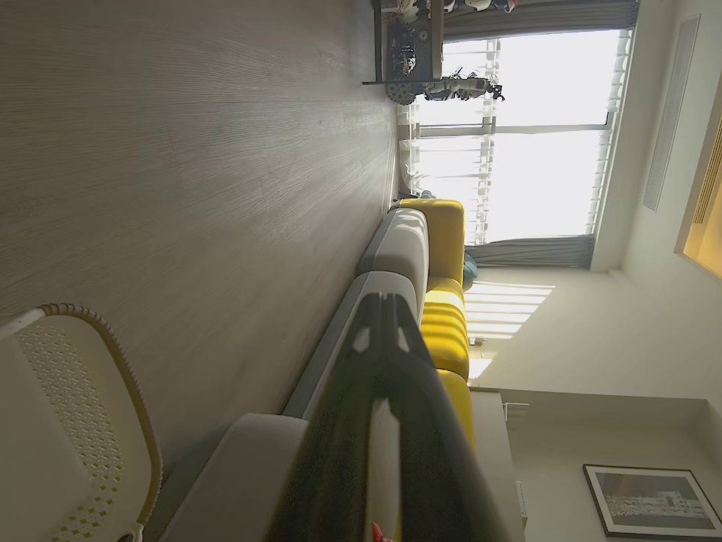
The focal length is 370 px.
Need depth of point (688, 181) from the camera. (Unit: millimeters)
2924 millimeters
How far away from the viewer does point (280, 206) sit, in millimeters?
1154 millimeters
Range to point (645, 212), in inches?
140.7 inches
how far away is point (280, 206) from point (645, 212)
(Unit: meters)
4.077 meters
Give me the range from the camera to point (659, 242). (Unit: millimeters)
3347 millimeters
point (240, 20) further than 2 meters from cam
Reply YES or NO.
NO
